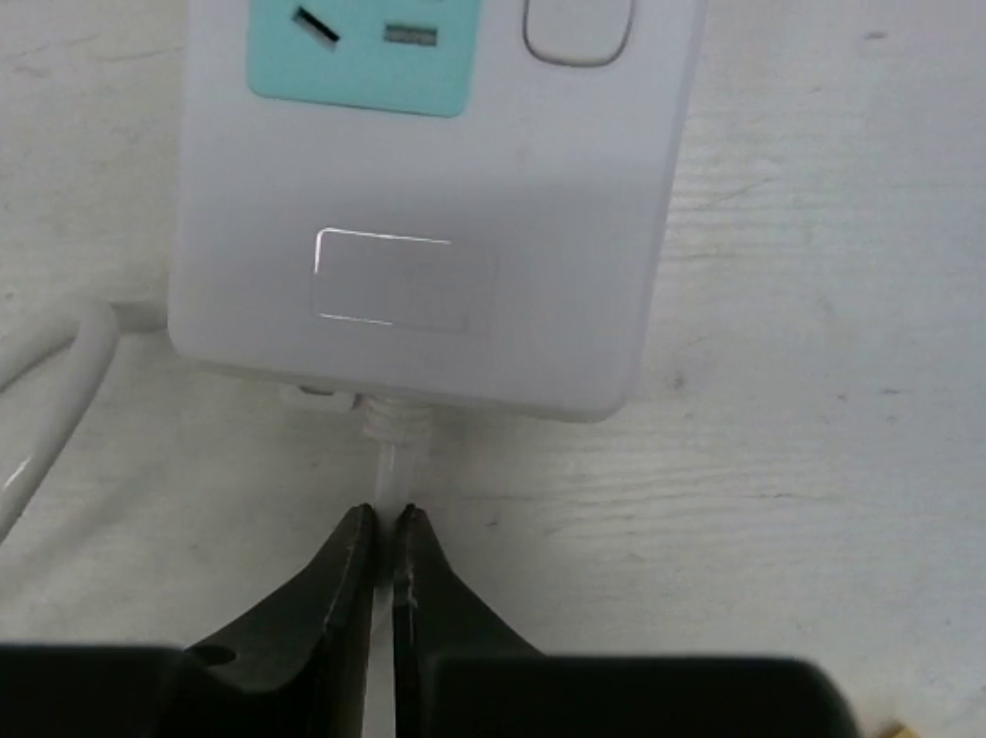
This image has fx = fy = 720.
Operator: How far in front of the end effector tip, along its axis, is the teal socket located at column 394, row 55?
Robot: Roughly 2.7 cm.
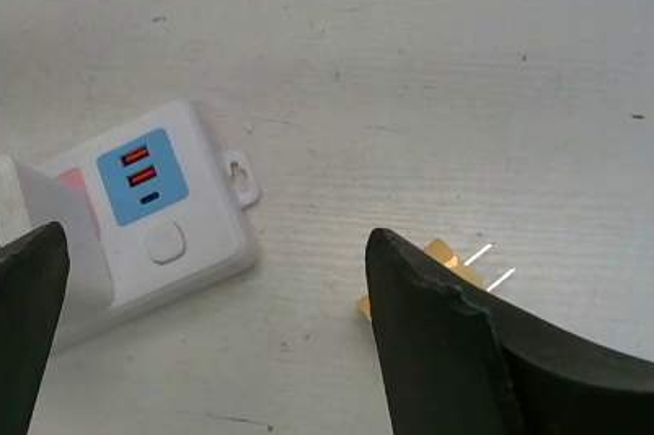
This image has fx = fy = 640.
Operator: How far in front of the end effector tip, along its axis, is the white power strip located at column 167, row 196?
Robot: Roughly 8.0 cm.
